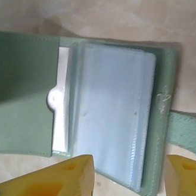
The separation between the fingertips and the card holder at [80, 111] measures 11.1 cm.
